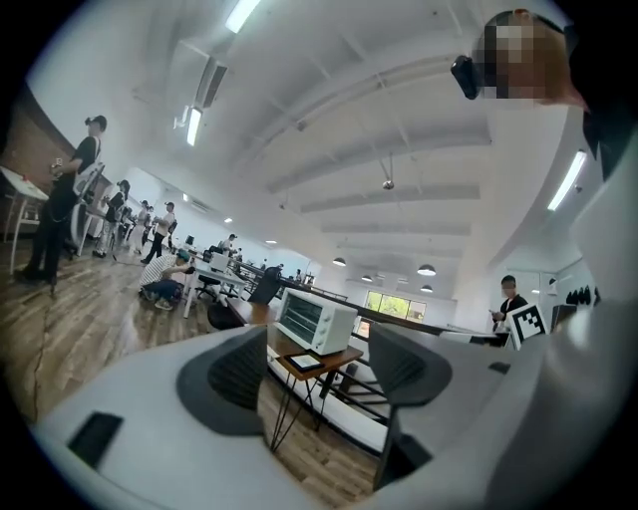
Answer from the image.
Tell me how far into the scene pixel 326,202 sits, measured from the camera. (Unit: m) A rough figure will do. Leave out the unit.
4.62

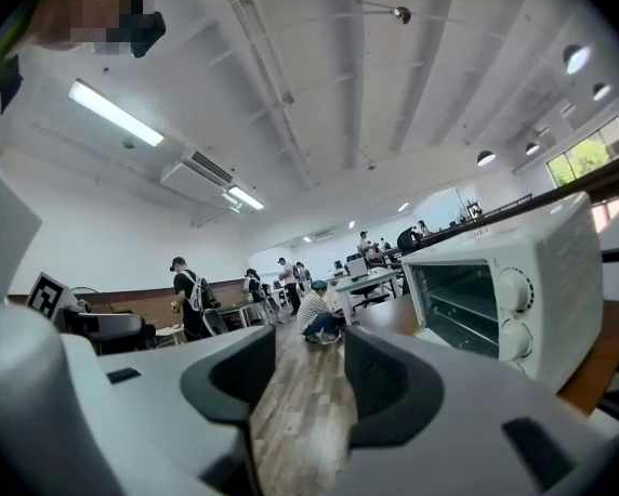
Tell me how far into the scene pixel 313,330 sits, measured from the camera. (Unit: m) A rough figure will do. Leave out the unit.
2.09

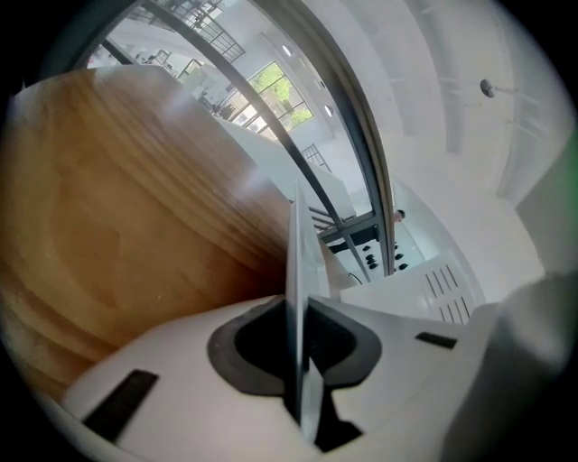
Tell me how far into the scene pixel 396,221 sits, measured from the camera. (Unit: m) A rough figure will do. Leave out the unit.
1.94

